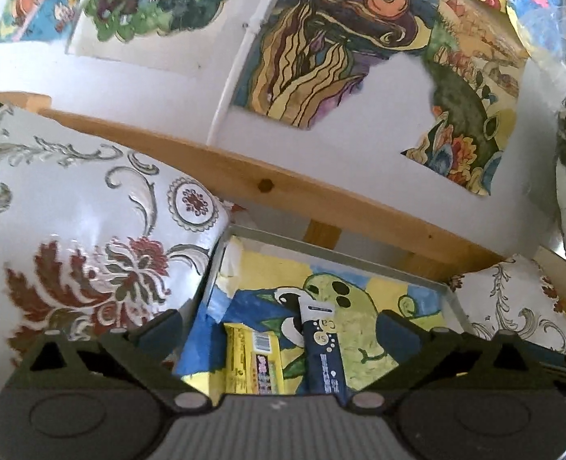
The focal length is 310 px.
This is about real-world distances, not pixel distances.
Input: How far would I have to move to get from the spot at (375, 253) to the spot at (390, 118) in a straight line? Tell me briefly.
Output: About 23cm.
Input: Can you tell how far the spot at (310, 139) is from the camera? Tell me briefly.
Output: Maybe 46cm.
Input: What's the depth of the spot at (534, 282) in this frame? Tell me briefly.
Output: 37cm, roughly.
